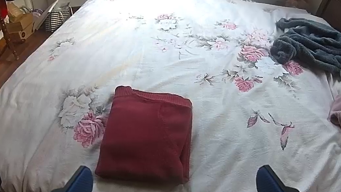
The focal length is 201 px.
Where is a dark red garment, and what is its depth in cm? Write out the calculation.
Location: (146, 139)
Edges: (104, 130), (191, 141)
Size in the image = √((191 - 104)² + (141 - 130)²) = 88 px
Physical size ≈ 23.8 cm
Distance from the camera = focal length · physical size / size in the image = 201 · 23.8 / 88 = 54.4 cm
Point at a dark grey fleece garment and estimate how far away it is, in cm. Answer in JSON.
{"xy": [321, 48], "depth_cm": 80.9}
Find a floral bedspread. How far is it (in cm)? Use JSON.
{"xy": [141, 46], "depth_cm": 90.8}
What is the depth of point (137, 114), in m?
0.563
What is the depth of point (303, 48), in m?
0.819
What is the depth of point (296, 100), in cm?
68.3
